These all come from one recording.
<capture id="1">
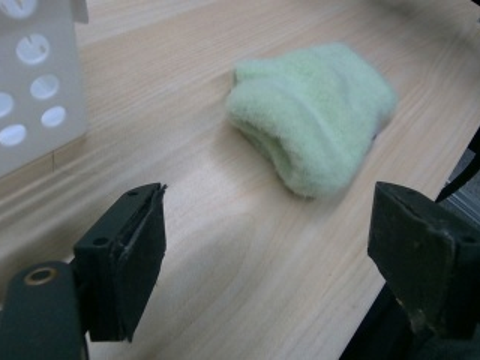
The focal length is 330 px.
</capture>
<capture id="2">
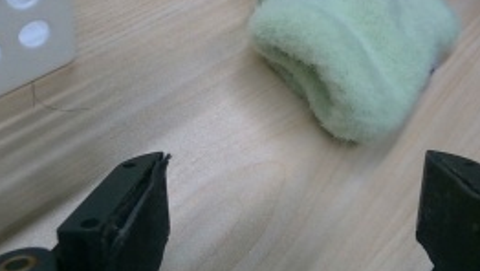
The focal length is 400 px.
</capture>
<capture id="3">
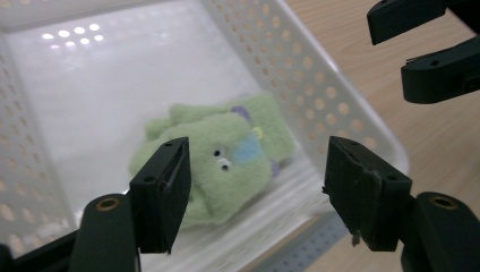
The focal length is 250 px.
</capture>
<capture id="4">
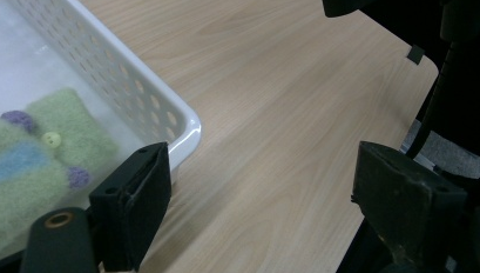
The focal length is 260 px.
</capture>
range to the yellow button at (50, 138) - 15.9 centimetres
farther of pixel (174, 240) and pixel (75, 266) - pixel (174, 240)
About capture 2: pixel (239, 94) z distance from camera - 15.5 centimetres
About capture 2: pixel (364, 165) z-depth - 15.1 centimetres
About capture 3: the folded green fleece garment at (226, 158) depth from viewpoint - 16.1 centimetres
